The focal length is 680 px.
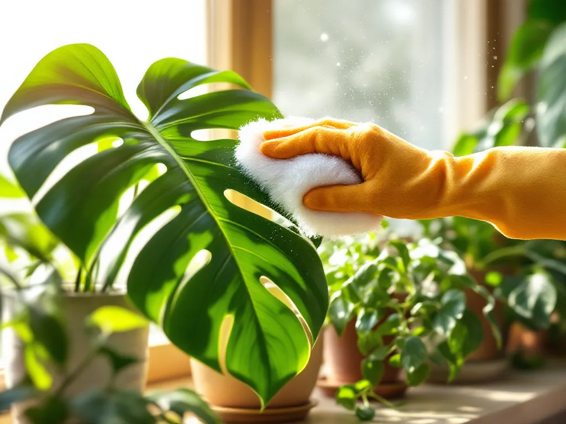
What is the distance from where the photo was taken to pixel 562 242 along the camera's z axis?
59.3 inches

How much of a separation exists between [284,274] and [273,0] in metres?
0.74

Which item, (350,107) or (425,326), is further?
(350,107)

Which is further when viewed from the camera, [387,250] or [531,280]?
[531,280]

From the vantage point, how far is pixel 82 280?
0.79m

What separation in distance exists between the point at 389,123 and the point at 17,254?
944mm

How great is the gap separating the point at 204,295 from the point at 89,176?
0.14 m

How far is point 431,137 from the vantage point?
1.79 metres

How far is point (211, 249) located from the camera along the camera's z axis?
24.3 inches

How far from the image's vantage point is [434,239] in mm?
1203

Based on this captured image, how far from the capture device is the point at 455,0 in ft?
5.96

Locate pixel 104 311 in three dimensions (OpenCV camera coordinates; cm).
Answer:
(-17, 9, 62)

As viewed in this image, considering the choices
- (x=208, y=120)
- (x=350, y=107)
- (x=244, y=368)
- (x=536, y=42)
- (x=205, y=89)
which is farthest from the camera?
(x=536, y=42)

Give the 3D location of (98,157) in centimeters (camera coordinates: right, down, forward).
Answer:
(-17, -5, 61)

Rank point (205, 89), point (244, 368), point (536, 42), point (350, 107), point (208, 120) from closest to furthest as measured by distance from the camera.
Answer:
point (244, 368)
point (208, 120)
point (205, 89)
point (350, 107)
point (536, 42)

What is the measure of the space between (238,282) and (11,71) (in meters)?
0.53

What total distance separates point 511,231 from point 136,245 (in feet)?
2.05

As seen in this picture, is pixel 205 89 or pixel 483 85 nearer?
pixel 205 89

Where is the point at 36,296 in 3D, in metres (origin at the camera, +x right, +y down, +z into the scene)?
(-0.21, 0.07, 0.58)

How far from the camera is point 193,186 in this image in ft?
2.09

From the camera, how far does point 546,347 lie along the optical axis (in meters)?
1.55

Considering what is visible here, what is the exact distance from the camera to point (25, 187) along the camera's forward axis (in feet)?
1.78

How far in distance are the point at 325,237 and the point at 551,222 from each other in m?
0.22
